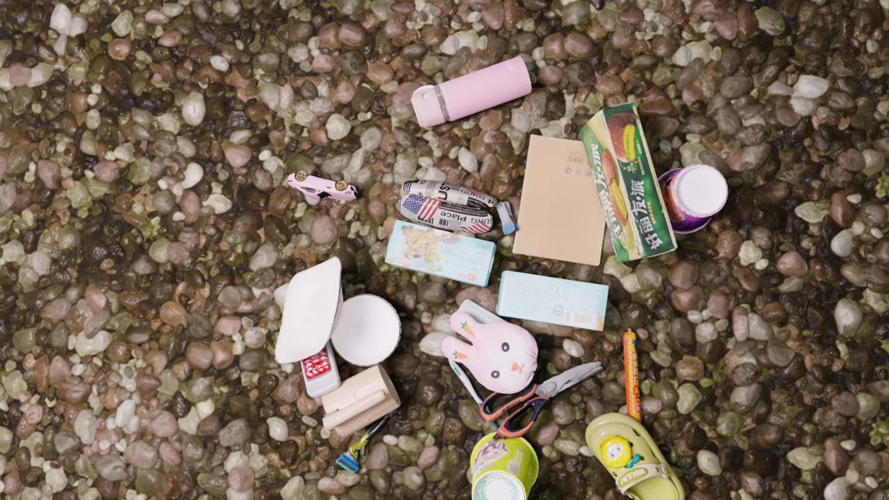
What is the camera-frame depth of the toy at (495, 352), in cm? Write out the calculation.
Edge pixels: (445, 338), (536, 369)
Real span across the view ≈ 15.6 cm
Span in the image = √((536 - 445)² + (369 - 338)²) = 96 px
Focal length ≈ 640 px
Distance from the camera = focal length × real span / span in the image = 640 × 15.6 / 96 = 104.0 cm
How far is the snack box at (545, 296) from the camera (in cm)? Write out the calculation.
Edge pixels: (498, 292), (606, 308)
Real span across the view ≈ 17.9 cm
Span in the image = √((606 - 498)² + (308 - 292)²) = 109 px
Distance from the camera = focal length × real span / span in the image = 640 × 17.9 / 109 = 105.1 cm
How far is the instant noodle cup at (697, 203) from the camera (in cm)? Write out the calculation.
Edge pixels: (677, 168), (695, 231)
Real span across the view ≈ 10.6 cm
Span in the image = √((695 - 677)² + (231 - 168)²) = 66 px
Distance from the camera = focal length × real span / span in the image = 640 × 10.6 / 66 = 102.8 cm
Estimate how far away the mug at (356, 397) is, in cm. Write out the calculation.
Edge pixels: (322, 423), (392, 382)
Real span across the view ≈ 12.9 cm
Span in the image = √((392 - 322)² + (423 - 382)²) = 81 px
Distance from the camera = focal length × real span / span in the image = 640 × 12.9 / 81 = 101.9 cm
